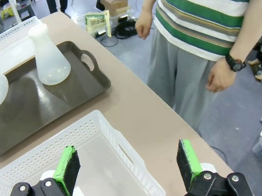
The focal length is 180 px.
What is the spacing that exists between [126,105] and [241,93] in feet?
5.039

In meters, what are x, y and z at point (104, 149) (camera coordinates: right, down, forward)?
(-0.059, 0.113, 0.380)

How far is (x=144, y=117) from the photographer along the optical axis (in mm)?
429

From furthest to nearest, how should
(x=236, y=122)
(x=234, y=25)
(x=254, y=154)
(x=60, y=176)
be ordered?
(x=236, y=122) > (x=254, y=154) > (x=234, y=25) > (x=60, y=176)

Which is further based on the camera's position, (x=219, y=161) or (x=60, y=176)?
(x=219, y=161)

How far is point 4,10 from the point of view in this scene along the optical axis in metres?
2.804

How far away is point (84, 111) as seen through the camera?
0.442 m

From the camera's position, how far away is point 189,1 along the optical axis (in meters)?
0.431

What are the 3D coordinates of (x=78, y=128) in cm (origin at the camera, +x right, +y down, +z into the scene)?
(-10.7, 6.0, 34.3)

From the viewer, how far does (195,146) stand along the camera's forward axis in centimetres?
38.0

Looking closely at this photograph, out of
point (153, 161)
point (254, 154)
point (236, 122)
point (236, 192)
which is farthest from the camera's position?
point (236, 122)

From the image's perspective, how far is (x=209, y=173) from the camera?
0.285 ft

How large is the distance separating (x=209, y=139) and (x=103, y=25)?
1.622m

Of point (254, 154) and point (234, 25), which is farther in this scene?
point (254, 154)

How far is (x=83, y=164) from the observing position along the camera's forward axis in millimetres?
357

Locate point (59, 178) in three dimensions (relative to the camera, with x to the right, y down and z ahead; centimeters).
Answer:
(-4.2, 4.7, 9.1)

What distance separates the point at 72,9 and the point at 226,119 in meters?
2.813

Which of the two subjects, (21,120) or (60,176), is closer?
(60,176)

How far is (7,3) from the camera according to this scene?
3150 mm

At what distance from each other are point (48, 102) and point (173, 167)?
364 millimetres

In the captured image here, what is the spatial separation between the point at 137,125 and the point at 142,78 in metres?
1.278

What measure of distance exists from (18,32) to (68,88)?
0.442 meters

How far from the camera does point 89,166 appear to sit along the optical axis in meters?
0.355
